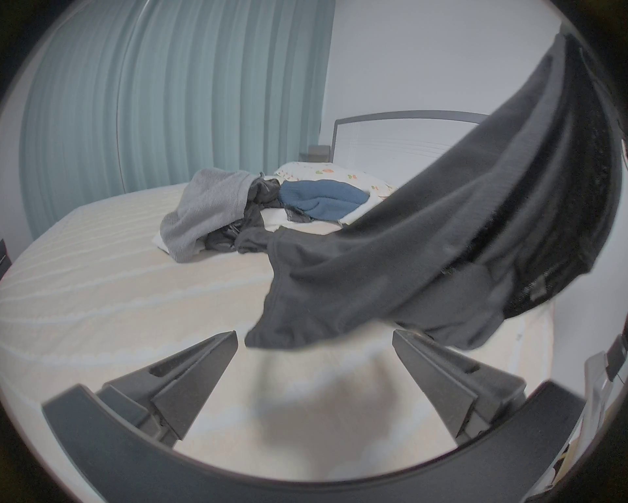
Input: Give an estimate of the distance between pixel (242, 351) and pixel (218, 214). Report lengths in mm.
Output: about 204 mm
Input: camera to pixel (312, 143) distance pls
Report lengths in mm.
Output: about 1424 mm
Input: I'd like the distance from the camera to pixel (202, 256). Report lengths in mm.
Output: about 255 mm
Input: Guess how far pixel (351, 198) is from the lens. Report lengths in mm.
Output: about 367 mm
